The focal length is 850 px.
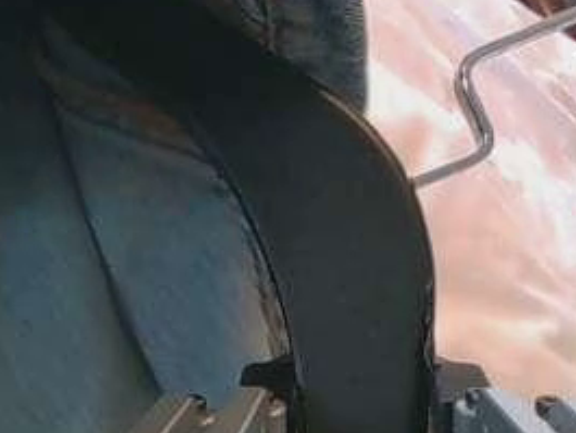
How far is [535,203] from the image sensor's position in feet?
1.92

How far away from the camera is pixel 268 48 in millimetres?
183

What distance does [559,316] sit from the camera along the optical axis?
1.563 feet

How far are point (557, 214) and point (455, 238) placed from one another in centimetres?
19.7

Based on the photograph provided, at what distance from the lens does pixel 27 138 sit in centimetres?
23.2

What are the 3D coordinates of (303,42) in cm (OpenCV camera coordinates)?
(0.3, -3.7, 18.1)

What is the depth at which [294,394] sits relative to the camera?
18.6cm

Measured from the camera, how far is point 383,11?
545mm

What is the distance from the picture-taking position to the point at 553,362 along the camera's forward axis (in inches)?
17.29

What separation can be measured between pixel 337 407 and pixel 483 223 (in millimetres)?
303

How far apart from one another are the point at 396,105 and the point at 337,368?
0.29 m

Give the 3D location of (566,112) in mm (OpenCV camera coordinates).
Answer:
(265, -100, 796)

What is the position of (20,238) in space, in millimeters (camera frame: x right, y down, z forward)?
(-69, 5, 224)

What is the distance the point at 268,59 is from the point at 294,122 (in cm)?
1.5

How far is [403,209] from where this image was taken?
0.629 ft

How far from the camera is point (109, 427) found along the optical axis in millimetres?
215
